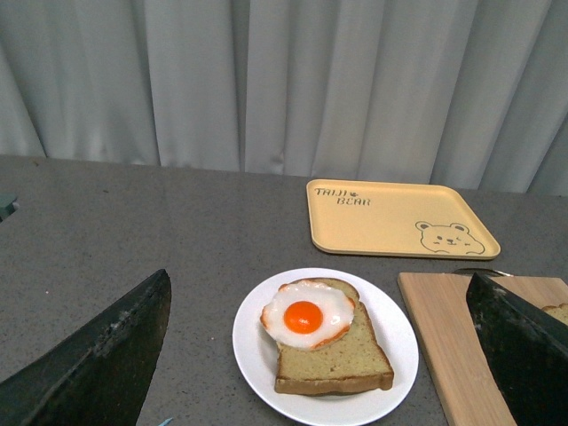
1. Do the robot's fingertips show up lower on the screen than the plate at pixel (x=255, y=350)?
No
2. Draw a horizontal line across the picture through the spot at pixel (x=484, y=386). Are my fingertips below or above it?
Above
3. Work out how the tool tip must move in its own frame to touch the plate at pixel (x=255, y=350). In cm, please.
Left by 4.0 centimetres, then down by 23.5 centimetres, then forward by 17.1 centimetres
